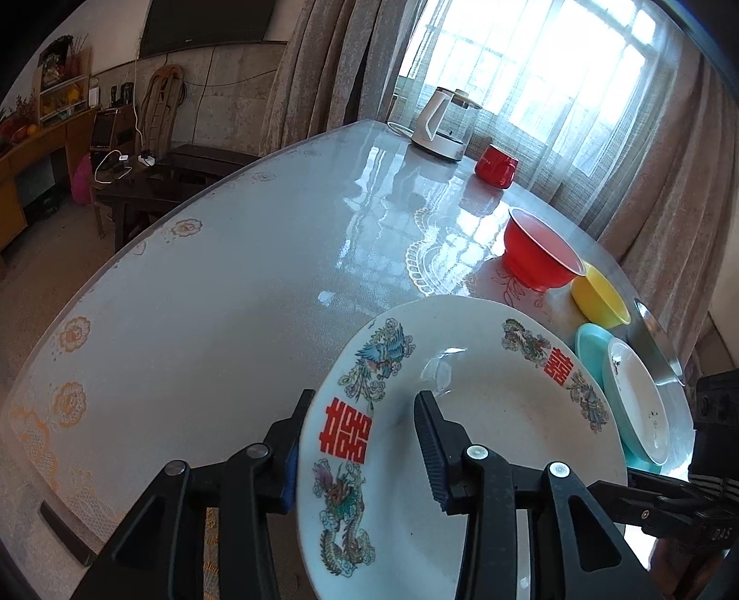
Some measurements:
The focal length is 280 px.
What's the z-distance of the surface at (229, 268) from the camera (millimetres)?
Somewhere near 170 millimetres.
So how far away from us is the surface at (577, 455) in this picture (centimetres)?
I'd estimate 12.8 centimetres.
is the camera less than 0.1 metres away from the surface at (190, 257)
No
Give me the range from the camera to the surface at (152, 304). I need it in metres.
About 0.134 metres.
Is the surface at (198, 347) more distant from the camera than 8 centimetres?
Yes
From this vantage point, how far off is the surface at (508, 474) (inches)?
2.6 inches.
